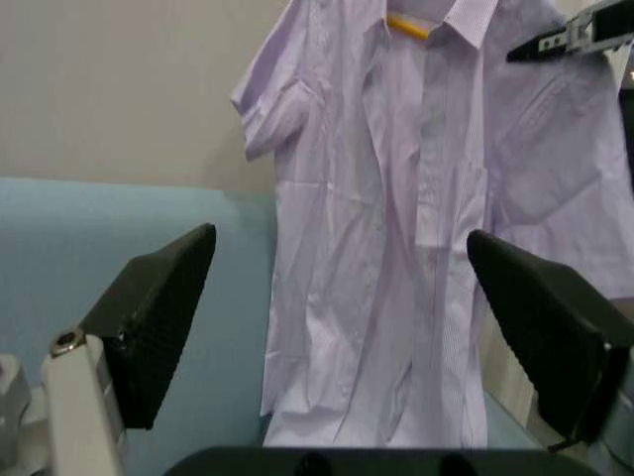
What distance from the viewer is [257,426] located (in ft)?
2.220

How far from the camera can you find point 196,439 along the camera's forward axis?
58.2 cm

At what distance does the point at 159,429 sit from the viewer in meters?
0.532
